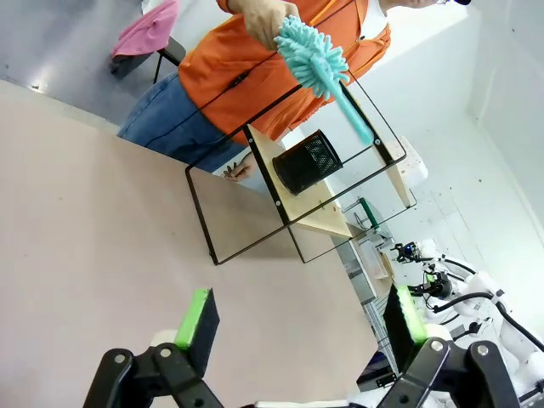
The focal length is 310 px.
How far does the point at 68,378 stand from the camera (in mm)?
220

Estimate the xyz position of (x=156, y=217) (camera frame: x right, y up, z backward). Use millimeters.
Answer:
(-182, -14, -462)

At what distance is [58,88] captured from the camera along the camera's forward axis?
56.92 inches

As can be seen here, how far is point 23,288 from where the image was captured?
0.227 meters

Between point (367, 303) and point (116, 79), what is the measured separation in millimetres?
2365

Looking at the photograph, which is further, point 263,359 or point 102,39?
point 102,39

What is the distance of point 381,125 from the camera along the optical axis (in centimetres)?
42.8

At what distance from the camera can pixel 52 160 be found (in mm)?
328

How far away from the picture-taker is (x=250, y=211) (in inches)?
29.54

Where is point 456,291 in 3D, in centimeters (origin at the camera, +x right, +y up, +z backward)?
(68.8, -31.0, -99.1)

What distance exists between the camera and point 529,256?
2.575m

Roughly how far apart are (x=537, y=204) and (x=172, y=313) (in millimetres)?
3596

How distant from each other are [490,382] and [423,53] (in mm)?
2626

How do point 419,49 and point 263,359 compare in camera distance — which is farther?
point 419,49

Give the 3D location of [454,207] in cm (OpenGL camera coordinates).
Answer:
(207.0, 0.8, -310.6)

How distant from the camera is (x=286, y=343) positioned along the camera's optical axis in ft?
1.903

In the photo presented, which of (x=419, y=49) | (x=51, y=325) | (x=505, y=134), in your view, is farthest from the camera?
(x=505, y=134)

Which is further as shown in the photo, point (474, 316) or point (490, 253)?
point (490, 253)

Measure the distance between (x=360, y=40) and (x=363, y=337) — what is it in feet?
3.120

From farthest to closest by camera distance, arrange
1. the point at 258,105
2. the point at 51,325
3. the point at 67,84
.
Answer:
1. the point at 67,84
2. the point at 258,105
3. the point at 51,325

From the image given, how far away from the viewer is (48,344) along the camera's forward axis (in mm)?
222

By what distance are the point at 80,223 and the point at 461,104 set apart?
363.3 cm

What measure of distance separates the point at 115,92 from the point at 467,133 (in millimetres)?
3616
